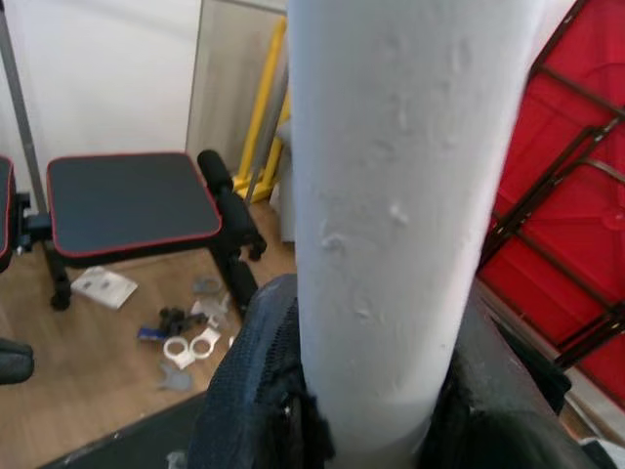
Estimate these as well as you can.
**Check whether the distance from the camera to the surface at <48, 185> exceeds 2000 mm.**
no

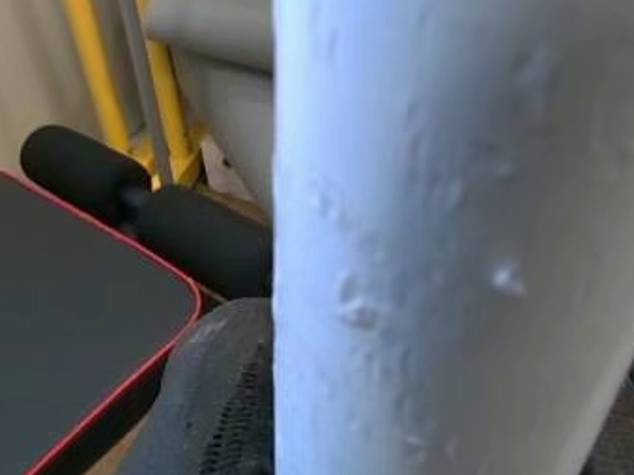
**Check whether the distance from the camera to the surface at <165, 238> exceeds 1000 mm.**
no

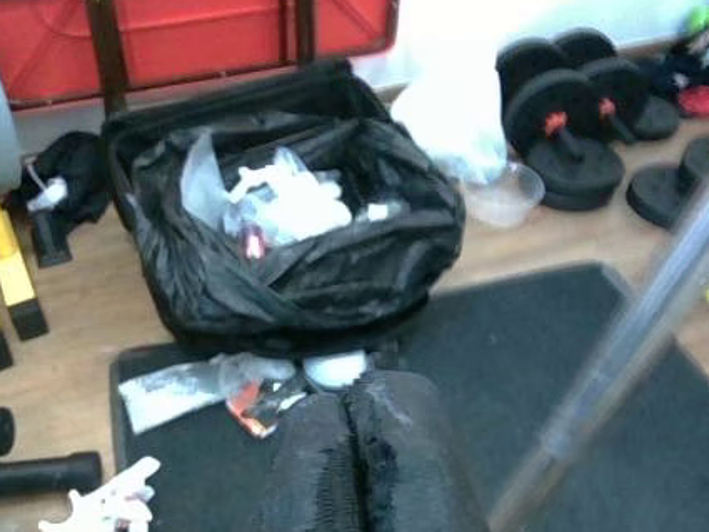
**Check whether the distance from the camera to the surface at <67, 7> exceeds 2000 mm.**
no

